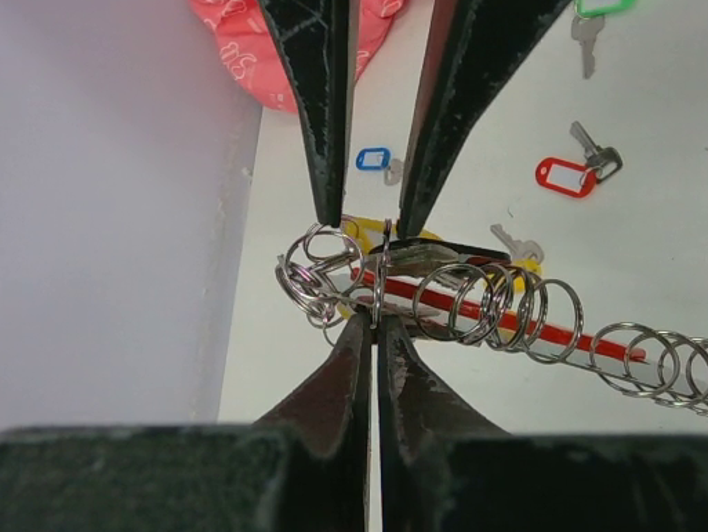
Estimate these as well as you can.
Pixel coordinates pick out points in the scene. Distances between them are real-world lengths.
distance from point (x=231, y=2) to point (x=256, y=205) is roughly 0.24 meters
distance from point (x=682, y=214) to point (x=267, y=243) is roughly 0.45 meters
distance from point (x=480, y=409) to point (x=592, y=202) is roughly 0.17 meters
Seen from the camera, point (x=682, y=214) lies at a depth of 0.31 meters.
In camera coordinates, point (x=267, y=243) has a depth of 0.65 meters.
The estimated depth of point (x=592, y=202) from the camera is 0.36 meters.
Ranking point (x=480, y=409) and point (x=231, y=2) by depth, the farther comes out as point (x=231, y=2).
